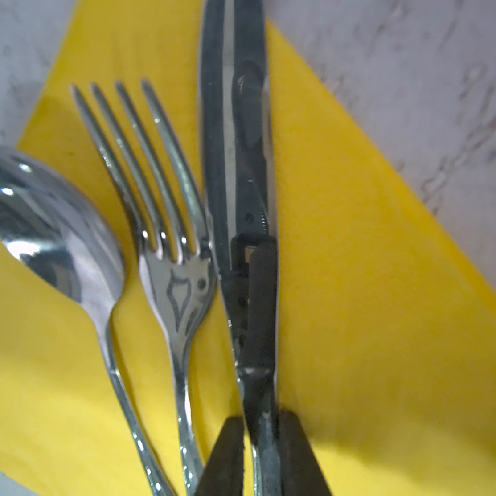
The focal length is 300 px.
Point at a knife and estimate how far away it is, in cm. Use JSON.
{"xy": [235, 73], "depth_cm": 5.9}
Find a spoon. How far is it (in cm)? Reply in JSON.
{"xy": [45, 219], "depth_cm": 6.8}
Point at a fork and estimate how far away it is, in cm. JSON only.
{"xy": [178, 279], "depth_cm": 8.1}
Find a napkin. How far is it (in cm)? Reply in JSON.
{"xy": [457, 440], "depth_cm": 7.9}
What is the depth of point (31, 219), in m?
0.068
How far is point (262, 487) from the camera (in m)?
0.095
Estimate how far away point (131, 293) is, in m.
0.088
